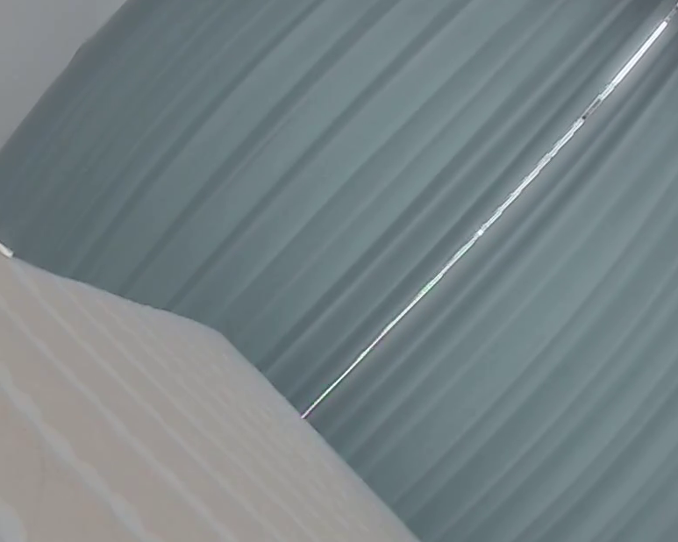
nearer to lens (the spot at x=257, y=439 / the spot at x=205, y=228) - the spot at x=257, y=439
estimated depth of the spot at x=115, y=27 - 1.71 m
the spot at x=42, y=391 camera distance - 0.23 m
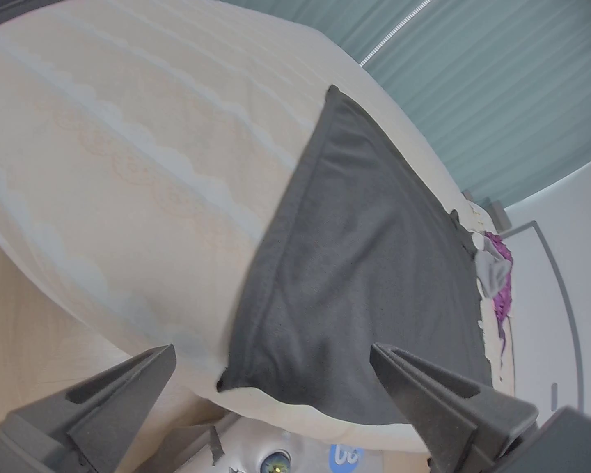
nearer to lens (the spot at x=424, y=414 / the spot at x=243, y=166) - the spot at x=424, y=414
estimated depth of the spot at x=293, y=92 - 0.24 m
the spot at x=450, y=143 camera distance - 1.39 m
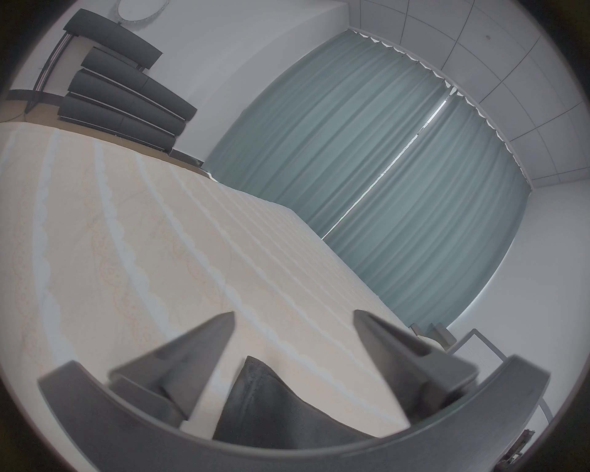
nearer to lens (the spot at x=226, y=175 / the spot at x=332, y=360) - the spot at x=332, y=360
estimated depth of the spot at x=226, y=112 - 1.37 m
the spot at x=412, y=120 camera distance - 1.10 m
